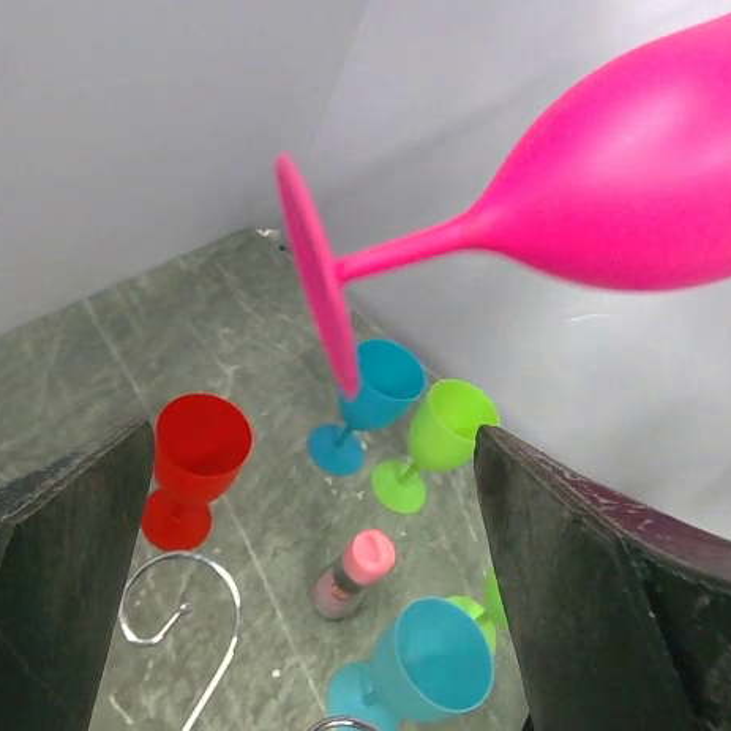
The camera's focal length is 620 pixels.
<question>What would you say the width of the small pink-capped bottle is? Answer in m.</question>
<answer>0.036 metres.</answer>
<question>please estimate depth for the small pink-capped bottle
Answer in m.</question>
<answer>0.544 metres.</answer>
